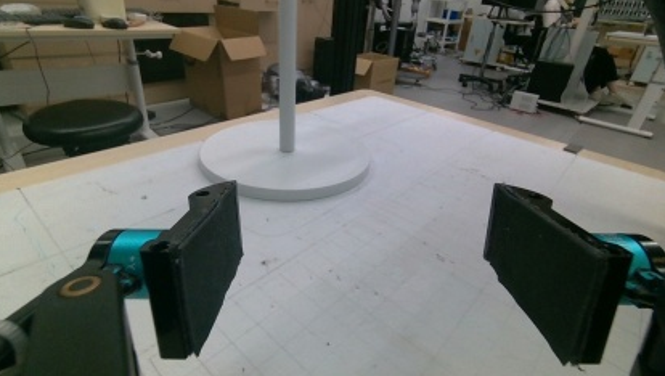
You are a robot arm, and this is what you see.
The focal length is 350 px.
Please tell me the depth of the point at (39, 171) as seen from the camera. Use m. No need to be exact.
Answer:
0.37
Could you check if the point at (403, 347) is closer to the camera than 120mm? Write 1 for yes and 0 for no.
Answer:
0
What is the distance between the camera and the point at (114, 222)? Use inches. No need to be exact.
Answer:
12
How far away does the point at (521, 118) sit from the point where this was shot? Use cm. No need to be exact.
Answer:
285
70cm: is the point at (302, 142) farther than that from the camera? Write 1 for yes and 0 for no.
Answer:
0
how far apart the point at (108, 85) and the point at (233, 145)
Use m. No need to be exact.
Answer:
1.69
